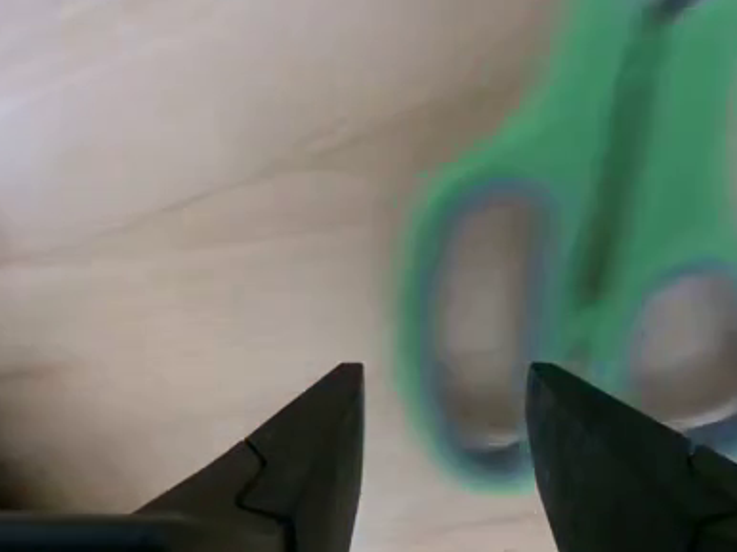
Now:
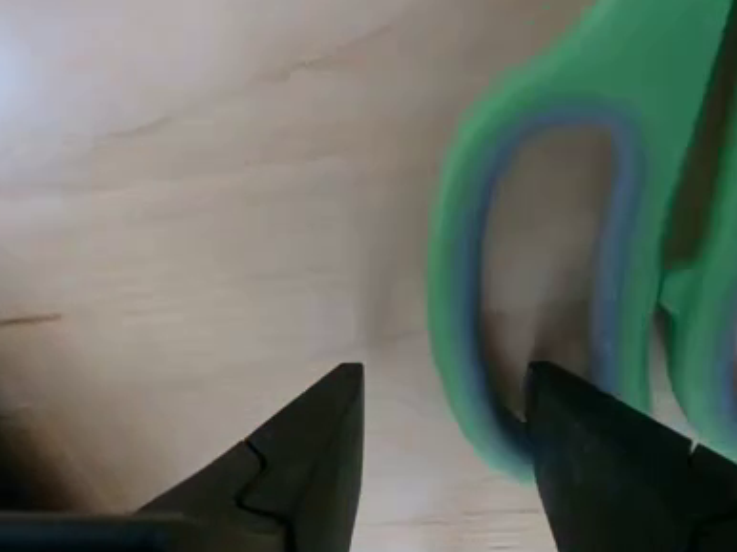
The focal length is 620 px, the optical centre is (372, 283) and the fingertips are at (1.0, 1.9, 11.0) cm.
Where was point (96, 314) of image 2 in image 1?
[102, 365]
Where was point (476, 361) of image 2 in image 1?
[432, 397]
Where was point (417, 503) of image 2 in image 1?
[386, 522]
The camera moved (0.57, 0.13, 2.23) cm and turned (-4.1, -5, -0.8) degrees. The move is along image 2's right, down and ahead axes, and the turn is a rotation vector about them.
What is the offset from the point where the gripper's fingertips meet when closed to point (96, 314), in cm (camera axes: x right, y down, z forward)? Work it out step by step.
In image 1: (102, 365)
Lens distortion: small
Without the rotation = (102, 365) rotated by (4.1, 5, 0.8) degrees = (165, 315)
Parallax in x = 165 - 96 = 69 px
Pixels from centre = 165 - 372 = -207 px
Depth = (focal length * move right - pixels from centre * move ahead) / parallax = (620 * 0.57 - (-207) * 2.23) / 69 = (353.4 - (-461.61)) / 69 = 815.01 / 69 = 11.8 cm
Right of the camera = (x - centre x) * depth / focal length = (96 - 372) * 11.8 / 620 = -5.3 cm
Down from the camera = (y - centre y) * depth / focal length = (314 - 283) * 11.8 / 620 = 0.6 cm
Offset = (right, down, depth) - fingertips = (-5.3, 0.6, 11.8) - (1.0, 1.9, 11.0) = (-6.3, -1.3, 0.8) cm
Would the fingertips close on that exact spot? no
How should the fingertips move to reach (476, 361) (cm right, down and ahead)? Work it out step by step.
In image 1: (432, 397)
Lens distortion: small
Without the rotation = (432, 397) rotated by (4.1, 5, 0.8) degrees = (485, 354)
Parallax in x = 485 - 476 = 9 px, too small to triangulate
Depth by eye: about 10.2 cm
Right of the camera = (x - centre x) * depth / focal length = (476 - 372) * 10.2 / 620 = 1.7 cm
Down from the camera = (y - centre y) * depth / focal length = (361 - 283) * 10.2 / 620 = 1.3 cm
Offset = (right, down, depth) - fingertips = (1.7, 1.3, 10.2) - (1.0, 1.9, 11.0) = (0.7, -0.6, -0.8) cm
Would the fingertips close on that exact spot? yes
